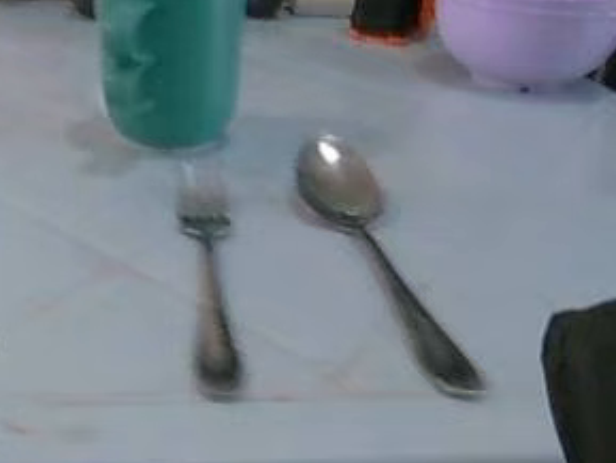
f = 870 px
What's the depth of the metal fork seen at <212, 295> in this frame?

0.315 m, roughly.

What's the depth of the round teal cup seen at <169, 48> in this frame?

0.410 m, roughly.

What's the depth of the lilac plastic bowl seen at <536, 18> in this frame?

0.584 m, roughly.

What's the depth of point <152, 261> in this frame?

0.337 m, roughly.

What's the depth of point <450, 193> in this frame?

0.430 m, roughly.

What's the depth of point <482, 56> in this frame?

0.616 m, roughly.

